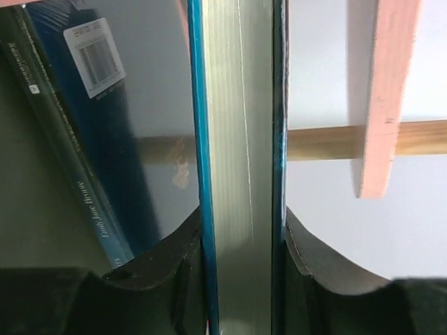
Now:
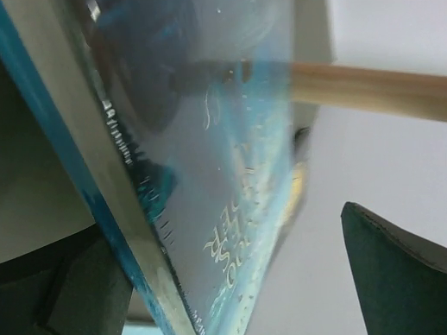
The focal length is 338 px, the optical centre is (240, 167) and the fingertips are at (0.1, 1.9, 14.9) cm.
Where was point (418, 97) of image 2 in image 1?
[320, 144]
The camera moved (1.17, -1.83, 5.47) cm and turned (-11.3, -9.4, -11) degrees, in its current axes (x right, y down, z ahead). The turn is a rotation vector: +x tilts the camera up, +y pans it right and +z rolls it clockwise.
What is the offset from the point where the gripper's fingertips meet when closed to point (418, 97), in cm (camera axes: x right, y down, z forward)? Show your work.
Match in image 1: (320, 144)
Lens distortion: too large to triangulate
Depth by eye ≈ 21.6 cm
Right of the camera = (x - centre x) × depth / focal length = (418 - 240) × 21.6 / 338 = 11.4 cm
Down from the camera = (y - centre y) × depth / focal length = (97 - 167) × 21.6 / 338 = -4.5 cm
From the fingertips = (right, down, depth) - fingertips = (11.4, -4.5, 21.6) - (0.1, 1.9, 14.9) = (11.3, -6.4, 6.7) cm
Between the fingers? no
